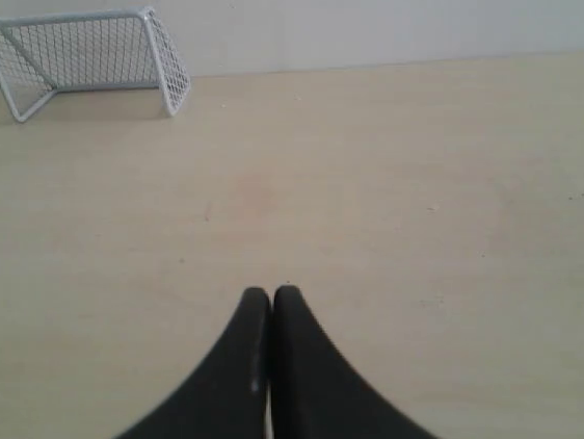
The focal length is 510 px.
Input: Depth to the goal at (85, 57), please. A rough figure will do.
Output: It's 61 cm away.
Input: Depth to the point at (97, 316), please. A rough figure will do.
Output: It's 35 cm away.
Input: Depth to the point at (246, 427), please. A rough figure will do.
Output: It's 7 cm away.
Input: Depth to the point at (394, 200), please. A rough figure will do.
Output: It's 41 cm away.
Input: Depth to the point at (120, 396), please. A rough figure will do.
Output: It's 30 cm away.
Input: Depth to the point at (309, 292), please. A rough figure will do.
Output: It's 34 cm away.
